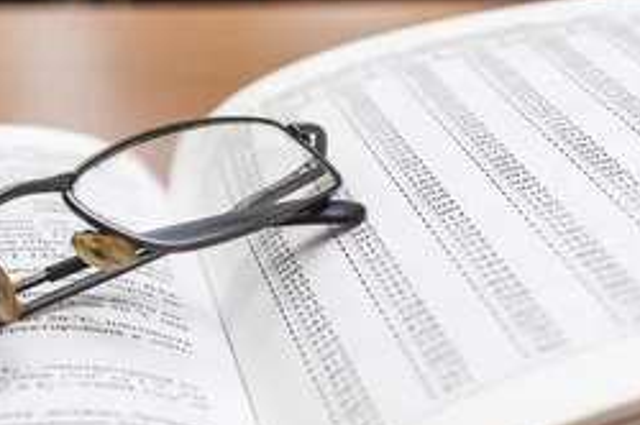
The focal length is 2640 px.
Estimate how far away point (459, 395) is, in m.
0.390
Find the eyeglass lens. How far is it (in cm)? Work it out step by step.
Pixel: (213, 160)
Endpoints: (72, 193), (321, 162)
Size in pixels = sqrt((321 - 72)^2 + (193 - 162)^2) = 251 px
Real size: about 4.3 cm
Distance = focal length * real size / size in pixels = 2640 * 4.3 / 251 = 45.2 cm
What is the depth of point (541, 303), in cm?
39.9
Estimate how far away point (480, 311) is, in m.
0.402
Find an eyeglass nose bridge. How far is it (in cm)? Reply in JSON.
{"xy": [8, 198], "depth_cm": 44.1}
